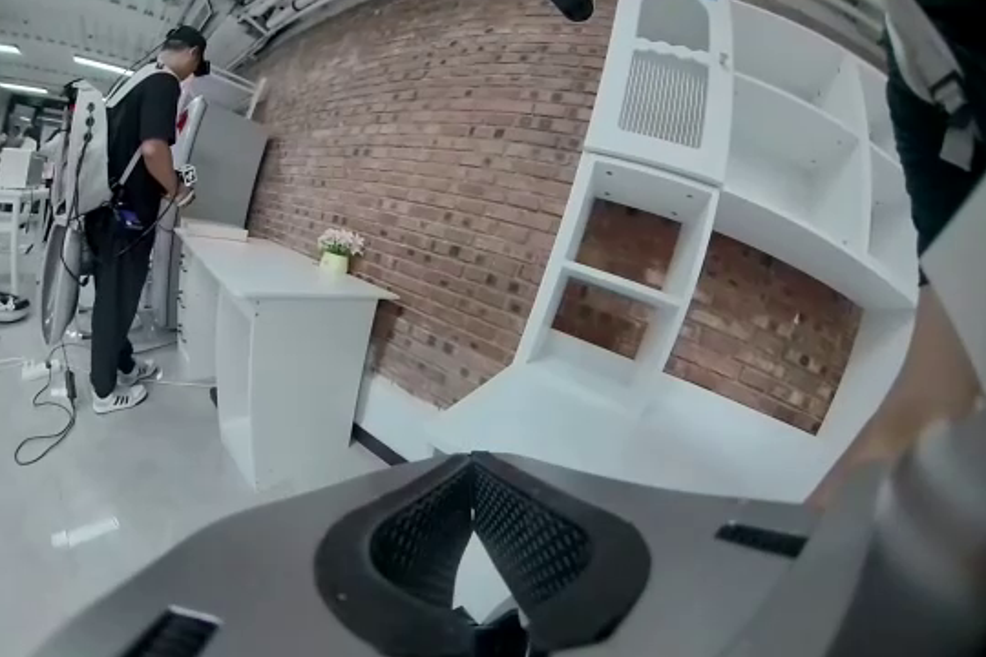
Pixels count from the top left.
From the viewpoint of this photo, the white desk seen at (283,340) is 692mm away.
